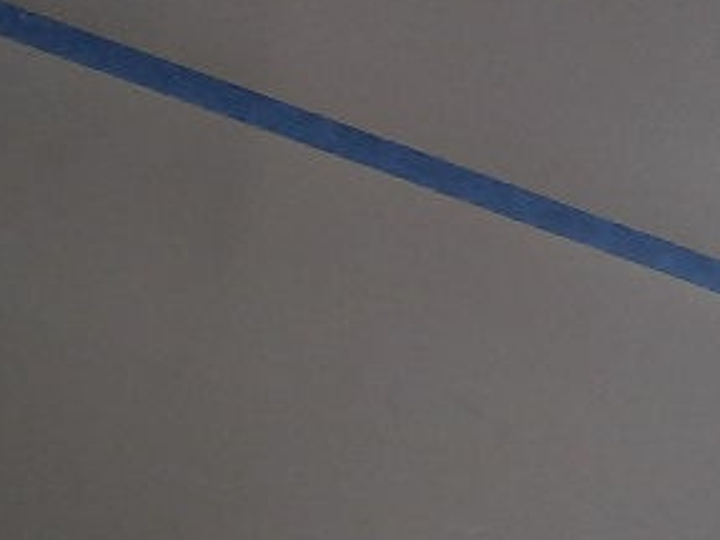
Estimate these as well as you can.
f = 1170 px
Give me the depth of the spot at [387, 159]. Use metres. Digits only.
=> 0.354
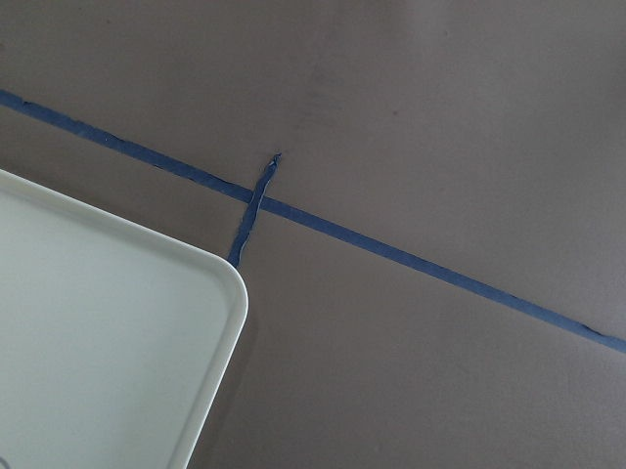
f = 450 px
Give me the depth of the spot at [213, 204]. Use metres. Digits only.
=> 0.320
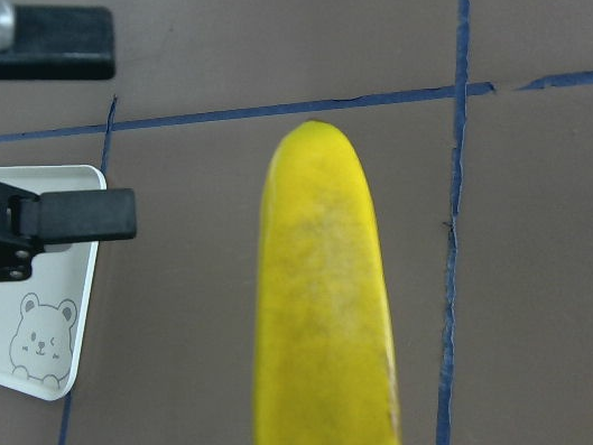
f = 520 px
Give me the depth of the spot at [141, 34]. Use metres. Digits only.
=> 0.608
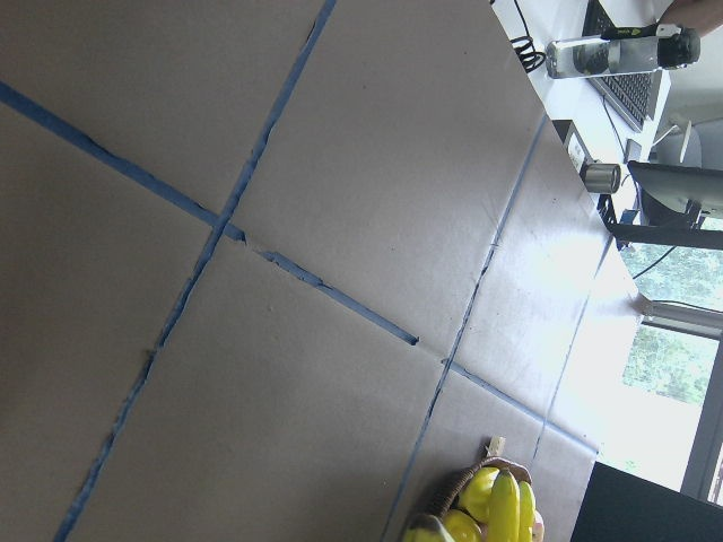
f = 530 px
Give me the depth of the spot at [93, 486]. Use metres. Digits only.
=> 0.364
